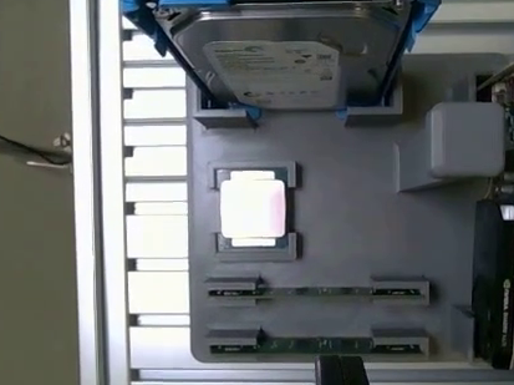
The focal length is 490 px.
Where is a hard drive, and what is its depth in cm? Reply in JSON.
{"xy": [273, 36], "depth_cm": 20.3}
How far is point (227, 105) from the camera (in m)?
0.31
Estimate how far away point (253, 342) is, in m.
0.32
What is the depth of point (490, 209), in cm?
27.0
